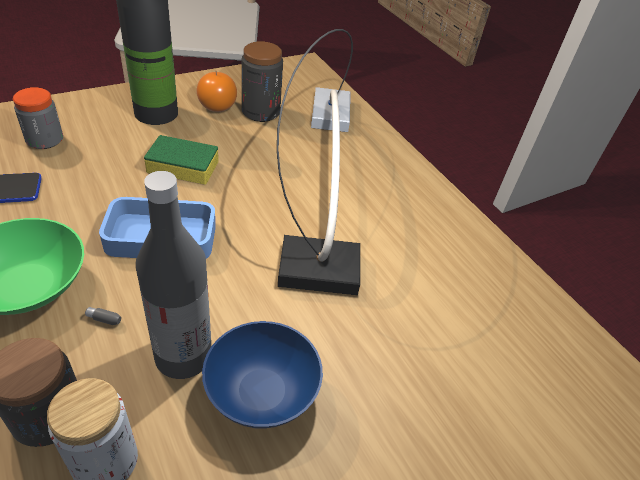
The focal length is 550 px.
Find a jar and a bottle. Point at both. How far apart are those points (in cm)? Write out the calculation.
Jar: at (261, 81), depth ≈ 107.8 cm
Bottle: at (173, 284), depth ≈ 58.2 cm
Offset across the image ≈ 36.2 cm
Depth offset = 107.8 - 58.2 = 49.6 cm
Distance = √(offset across the image² + depth offset²) = √(36.2² + 49.6²) = 61.4 cm
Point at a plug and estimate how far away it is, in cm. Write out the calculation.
Location: (103, 316)
Opposite edges: (86, 311), (120, 320)
Size in the image = √((120 - 86)² + (320 - 311)²) = 35 px
True size ≈ 5.0 cm
Depth = focal length · true size / size in the image = 550 · 5.0 / 35 = 78.6 cm
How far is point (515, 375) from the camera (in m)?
0.770
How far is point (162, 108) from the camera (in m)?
1.084
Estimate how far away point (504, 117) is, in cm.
250.7
